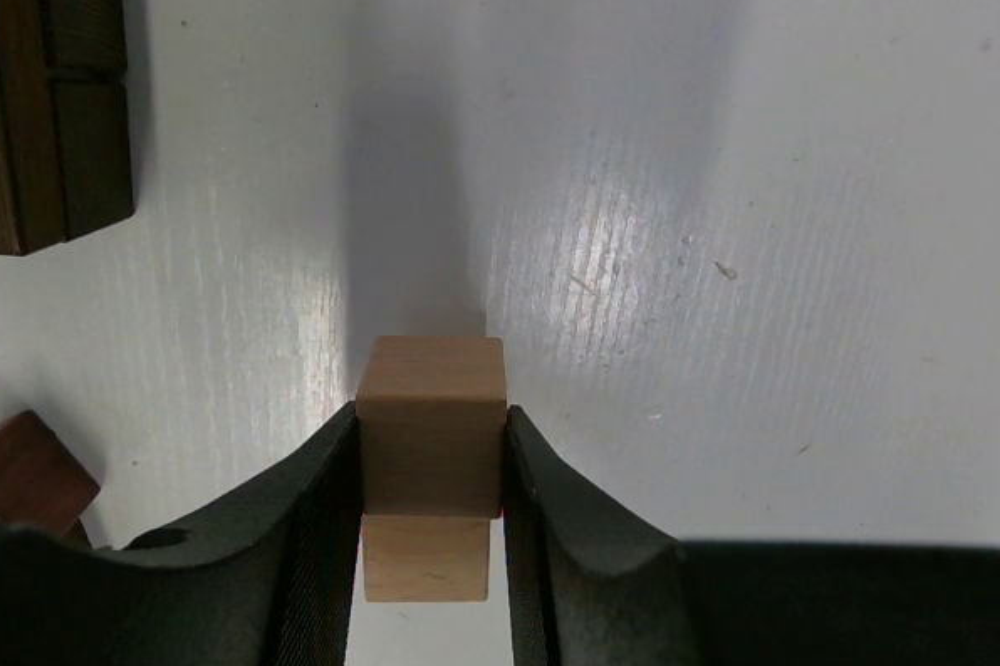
Prompt: To switch this shot from landscape to portrait, suppose you rotate it a quarter turn to the left, counterclockwise. Would the tan block at (416,557) then sit below or above the small dark brown wooden block at (17,477)?
Response: Above.

Prompt: If the picture were reflected across its vertical centre line, is the small dark brown wooden block at (17,477) then to the right or left of the tan block at (416,557)?
Response: Right.

